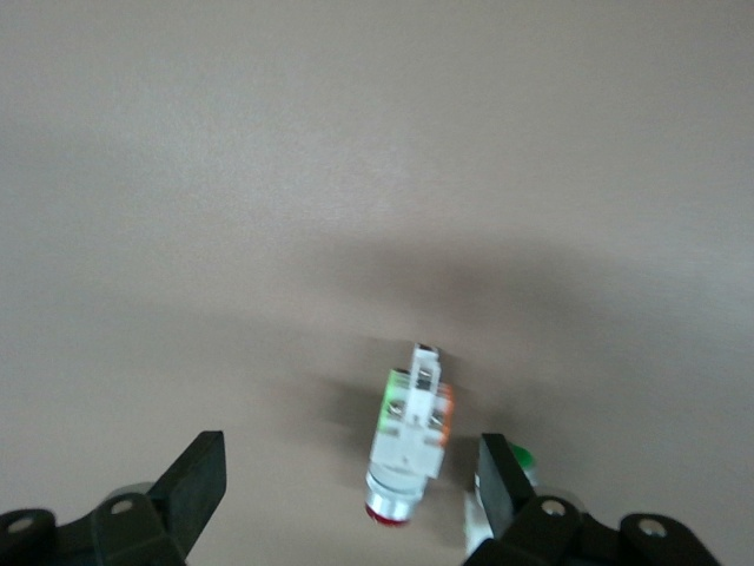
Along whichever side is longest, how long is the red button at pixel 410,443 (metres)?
0.09 metres.

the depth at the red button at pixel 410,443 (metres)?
0.20 metres.

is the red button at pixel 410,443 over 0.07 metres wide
No.

